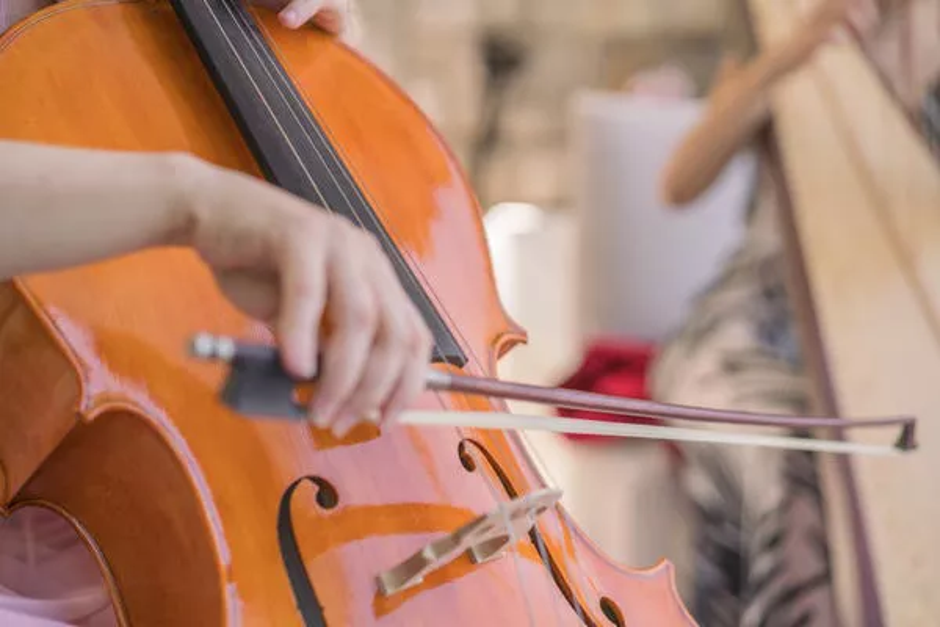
Operator: Depth to the bow stick at <278, 397>, please.
Options: 0.46m | 0.97m | 0.22m | 2.02m
Robot: 0.97m
Operator: What's the distance from my viewpoint to the spot at pixel <144, 185>?
Options: 1.95m | 1.02m
Robot: 1.02m
Operator: From the camera, how far is the spot at pixel <497, 455>?
Options: 0.85m | 1.27m
Robot: 1.27m
Operator: What depth would a depth sensor at the camera report for the spot at pixel <11, 198>?
Options: 0.36m | 1.02m | 0.61m | 1.73m
Robot: 1.02m
Operator: Quick check: how far is the spot at pixel <229, 85> from the bow stick at <278, 397>?
Options: 0.88m | 0.32m | 0.45m | 0.63m
Robot: 0.45m
Operator: Report the point-to-point distance between the spot at pixel <11, 198> and the spot at pixel <144, 185>.
Options: 0.08m | 0.14m
Robot: 0.08m
